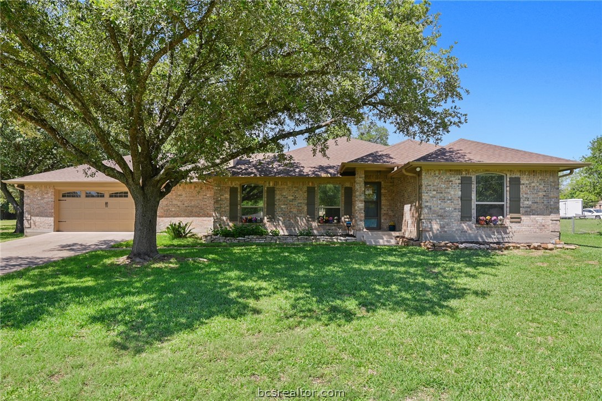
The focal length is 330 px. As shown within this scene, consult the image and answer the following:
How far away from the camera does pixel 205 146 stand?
23.9 ft

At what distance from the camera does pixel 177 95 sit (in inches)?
315

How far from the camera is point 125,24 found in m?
6.01

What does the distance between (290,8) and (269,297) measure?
5889 mm

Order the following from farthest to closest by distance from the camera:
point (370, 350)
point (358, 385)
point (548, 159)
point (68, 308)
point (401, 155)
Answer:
point (401, 155) → point (548, 159) → point (68, 308) → point (370, 350) → point (358, 385)

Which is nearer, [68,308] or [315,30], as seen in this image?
[68,308]

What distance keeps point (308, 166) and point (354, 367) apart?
12183mm

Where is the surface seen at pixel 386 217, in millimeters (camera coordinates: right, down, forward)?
(3783, 757, 14438)

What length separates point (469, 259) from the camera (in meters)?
8.62

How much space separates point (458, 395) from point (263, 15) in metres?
6.51

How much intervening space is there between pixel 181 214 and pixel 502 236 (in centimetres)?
1326

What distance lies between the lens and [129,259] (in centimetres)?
845

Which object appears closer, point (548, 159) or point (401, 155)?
point (548, 159)

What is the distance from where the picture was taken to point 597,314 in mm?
4574

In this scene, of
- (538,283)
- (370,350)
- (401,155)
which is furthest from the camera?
(401,155)

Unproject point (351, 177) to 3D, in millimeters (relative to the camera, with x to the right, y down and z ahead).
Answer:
(2187, -998, 14062)

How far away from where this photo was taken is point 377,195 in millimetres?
14484

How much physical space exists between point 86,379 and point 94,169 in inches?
631

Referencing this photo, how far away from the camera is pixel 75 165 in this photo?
9.40 metres

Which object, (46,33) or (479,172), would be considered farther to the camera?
(479,172)

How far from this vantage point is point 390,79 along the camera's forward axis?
297 inches

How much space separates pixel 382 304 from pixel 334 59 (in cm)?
572

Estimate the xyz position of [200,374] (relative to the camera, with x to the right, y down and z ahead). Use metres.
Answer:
(-0.93, 1.61, 3.03)
